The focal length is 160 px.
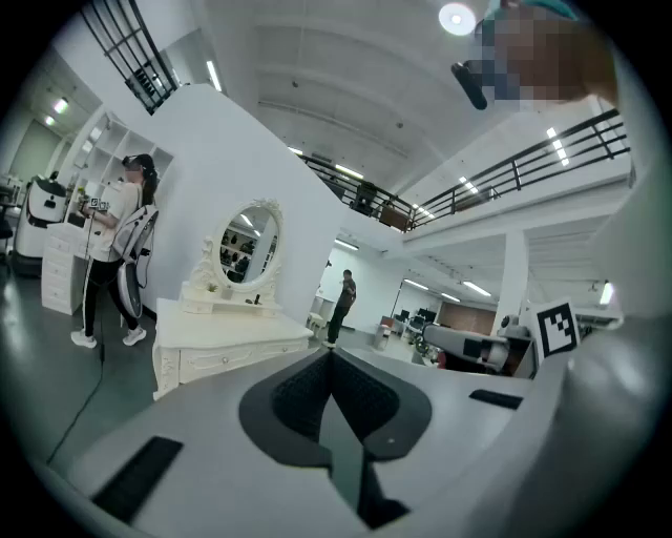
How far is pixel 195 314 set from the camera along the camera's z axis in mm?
686

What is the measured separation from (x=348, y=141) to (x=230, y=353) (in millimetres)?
6296

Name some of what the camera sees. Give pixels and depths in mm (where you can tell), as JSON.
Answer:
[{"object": "person", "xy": [109, 252]}, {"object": "table", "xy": [226, 343], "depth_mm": 601}]

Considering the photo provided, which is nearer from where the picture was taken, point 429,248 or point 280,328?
point 280,328

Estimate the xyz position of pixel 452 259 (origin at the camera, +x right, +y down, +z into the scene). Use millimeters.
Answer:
(2812, -242, 3267)

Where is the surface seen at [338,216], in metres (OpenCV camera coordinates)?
(0.051, -0.584, 1.719)

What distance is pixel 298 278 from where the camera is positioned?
158.1 cm

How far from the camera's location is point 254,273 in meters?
1.16

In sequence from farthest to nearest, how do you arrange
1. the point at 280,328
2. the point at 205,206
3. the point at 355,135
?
the point at 355,135
the point at 205,206
the point at 280,328

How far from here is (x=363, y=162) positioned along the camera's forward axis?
513.2 cm

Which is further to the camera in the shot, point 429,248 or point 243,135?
point 429,248

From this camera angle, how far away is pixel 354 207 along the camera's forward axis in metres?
3.60

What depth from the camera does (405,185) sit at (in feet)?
14.83

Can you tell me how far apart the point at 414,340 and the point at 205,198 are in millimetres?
6857

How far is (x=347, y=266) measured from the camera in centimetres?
456.5

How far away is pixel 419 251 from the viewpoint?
3152 millimetres

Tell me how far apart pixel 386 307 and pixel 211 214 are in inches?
188.54

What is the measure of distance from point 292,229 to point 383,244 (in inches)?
106.59
